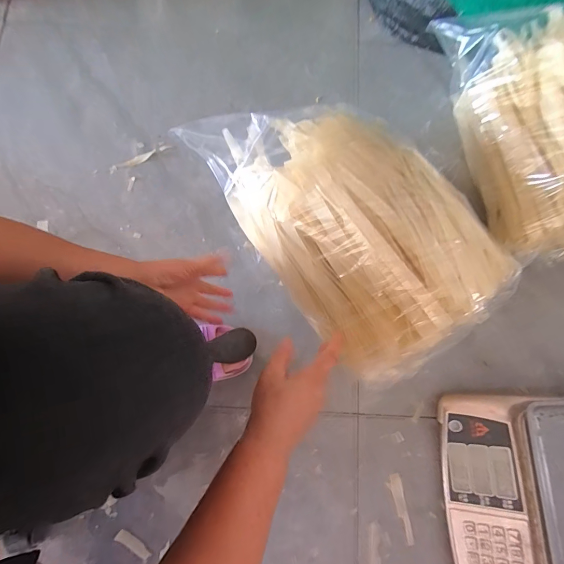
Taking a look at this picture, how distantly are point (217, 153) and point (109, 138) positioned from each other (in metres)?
0.351

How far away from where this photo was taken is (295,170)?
473 mm

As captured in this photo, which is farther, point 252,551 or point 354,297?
point 354,297

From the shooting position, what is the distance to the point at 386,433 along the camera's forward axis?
60.9cm

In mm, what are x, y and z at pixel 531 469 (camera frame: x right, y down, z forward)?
(373, 280, 518)

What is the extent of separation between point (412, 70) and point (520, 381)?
690 millimetres

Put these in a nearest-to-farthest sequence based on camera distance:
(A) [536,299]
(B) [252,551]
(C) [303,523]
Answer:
(B) [252,551], (C) [303,523], (A) [536,299]

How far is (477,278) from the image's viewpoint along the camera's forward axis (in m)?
0.398

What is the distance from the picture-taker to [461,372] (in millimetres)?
634

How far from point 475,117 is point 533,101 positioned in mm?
85

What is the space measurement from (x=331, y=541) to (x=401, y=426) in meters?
0.220

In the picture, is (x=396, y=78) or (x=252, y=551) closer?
(x=252, y=551)

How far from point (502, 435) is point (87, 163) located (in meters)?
0.909

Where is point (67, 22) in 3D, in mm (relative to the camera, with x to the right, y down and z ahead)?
(-475, -574, 766)

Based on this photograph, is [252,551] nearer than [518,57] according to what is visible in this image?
Yes

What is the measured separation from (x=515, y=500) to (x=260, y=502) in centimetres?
45.8

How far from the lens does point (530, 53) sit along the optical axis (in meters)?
0.559

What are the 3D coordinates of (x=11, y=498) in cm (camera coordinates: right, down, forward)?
(-15.5, 12.4, 19.9)

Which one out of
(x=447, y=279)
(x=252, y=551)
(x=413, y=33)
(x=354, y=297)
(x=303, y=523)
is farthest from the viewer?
(x=413, y=33)

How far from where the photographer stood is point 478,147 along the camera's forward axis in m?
0.616

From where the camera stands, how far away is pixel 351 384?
2.045 ft

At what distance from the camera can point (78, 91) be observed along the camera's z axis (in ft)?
2.540

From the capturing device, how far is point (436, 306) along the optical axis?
0.384 m
